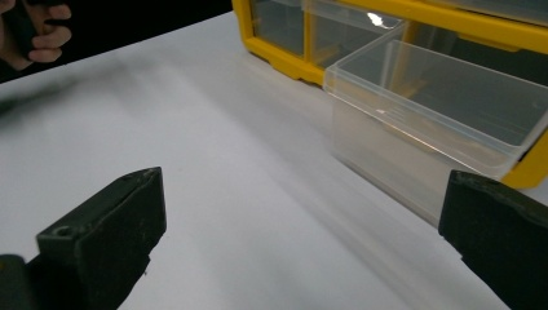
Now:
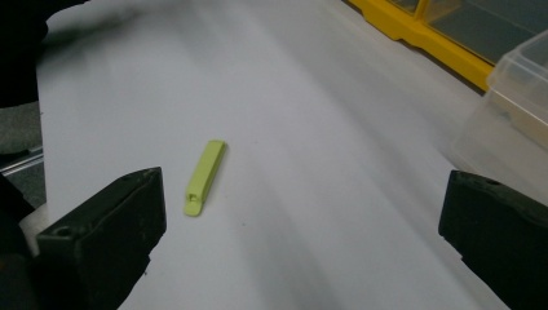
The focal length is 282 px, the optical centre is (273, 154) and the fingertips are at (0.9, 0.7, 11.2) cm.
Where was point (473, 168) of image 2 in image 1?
[354, 162]
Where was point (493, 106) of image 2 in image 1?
[338, 106]
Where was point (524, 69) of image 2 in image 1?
[344, 78]
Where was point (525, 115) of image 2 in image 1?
[356, 109]
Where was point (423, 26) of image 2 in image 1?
[312, 66]
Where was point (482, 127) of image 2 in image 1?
[343, 125]
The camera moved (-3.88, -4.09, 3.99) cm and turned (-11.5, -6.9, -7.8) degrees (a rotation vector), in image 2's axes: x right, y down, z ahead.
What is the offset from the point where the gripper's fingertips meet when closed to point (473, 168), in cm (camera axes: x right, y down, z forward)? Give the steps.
Match in image 1: (354, 162)
Lens distortion: small
Corrected for the turn = (354, 162) rotated by (11.5, 6.9, 7.8) degrees = (395, 118)
Disparity in x = 395 − 473 = -78 px
Pixels from centre = 395 − 273 = 122 px
Depth = (focal length × move right − pixels from centre × move ahead) ÷ disparity = (282 × (-3.88) − 122 × 3.99) ÷ (-78) = (-1094.16 − 486.78) ÷ (-78) = -1580.94 ÷ (-78) = 20.3 cm
Right of the camera ≈ 14.6 cm
Down from the camera ≈ 1.0 cm
Offset = (right, down, depth) − fingertips = (14.6, 1.0, 20.3) − (0.9, 0.7, 11.2) = (13.7, 0.3, 9.1) cm
Between the fingers? no
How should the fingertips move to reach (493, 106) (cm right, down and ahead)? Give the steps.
Match in image 1: (338, 106)
Lens distortion: small
Corrected for the turn = (338, 106) rotated by (11.5, 6.9, 7.8) degrees = (390, 55)
Disparity in x = 390 − 493 = -103 px
Pixels from centre = 390 − 273 = 117 px
Depth = (focal length × move right − pixels from centre × move ahead) ÷ disparity = (282 × (-3.88) − 117 × 3.99) ÷ (-103) = (-1094.16 − 466.83) ÷ (-103) = -1560.99 ÷ (-103) = 15.2 cm
Right of the camera = (x − centre x) × depth ÷ focal length = (493 − 273) × 15.2 ÷ 282 = 11.9 cm
Down from the camera = (y − centre y) × depth ÷ focal length = (106 − 154) × 15.2 ÷ 282 = -2.6 cm
Offset = (right, down, depth) − fingertips = (11.9, -2.6, 15.2) − (0.9, 0.7, 11.2) = (11.0, -3.3, 4.0) cm
Between the fingers? no
